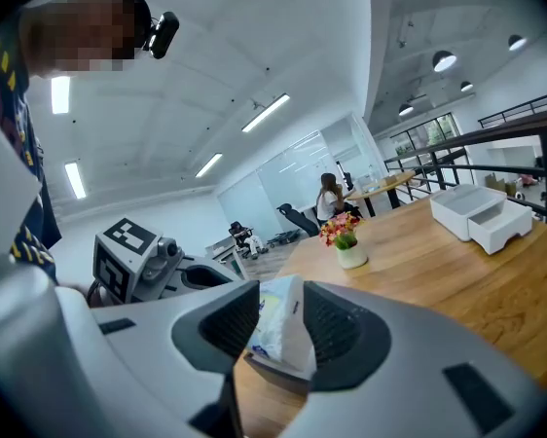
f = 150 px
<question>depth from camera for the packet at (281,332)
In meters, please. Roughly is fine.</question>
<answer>Around 0.12 m</answer>
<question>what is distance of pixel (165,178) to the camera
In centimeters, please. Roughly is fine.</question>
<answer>Around 379 cm</answer>
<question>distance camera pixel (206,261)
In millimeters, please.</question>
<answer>Around 206 mm</answer>
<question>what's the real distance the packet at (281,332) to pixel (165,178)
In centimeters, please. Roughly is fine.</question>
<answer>Around 508 cm</answer>
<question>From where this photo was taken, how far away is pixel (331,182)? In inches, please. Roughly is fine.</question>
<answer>Around 69 in</answer>
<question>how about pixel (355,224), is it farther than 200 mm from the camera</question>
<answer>Yes</answer>
